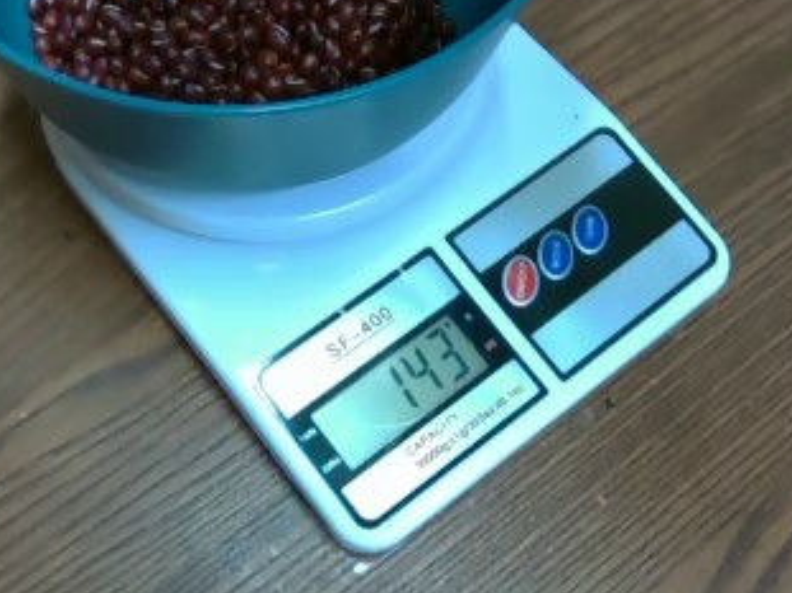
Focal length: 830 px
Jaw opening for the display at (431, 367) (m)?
0.02 m
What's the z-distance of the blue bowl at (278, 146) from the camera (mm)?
188 mm
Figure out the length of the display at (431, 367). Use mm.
50 mm
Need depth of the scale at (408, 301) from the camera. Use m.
0.24 m
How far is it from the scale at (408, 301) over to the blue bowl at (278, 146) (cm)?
7 cm
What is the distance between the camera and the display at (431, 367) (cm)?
24 cm
